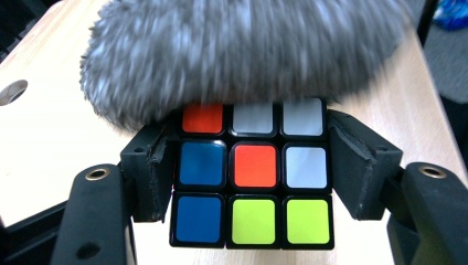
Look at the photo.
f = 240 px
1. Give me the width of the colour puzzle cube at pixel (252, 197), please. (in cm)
5.7 centimeters
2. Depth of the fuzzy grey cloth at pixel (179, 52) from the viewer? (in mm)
83 millimeters
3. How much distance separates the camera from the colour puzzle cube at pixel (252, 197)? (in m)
0.086 meters
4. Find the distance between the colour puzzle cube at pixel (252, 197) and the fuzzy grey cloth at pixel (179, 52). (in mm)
57 millimeters
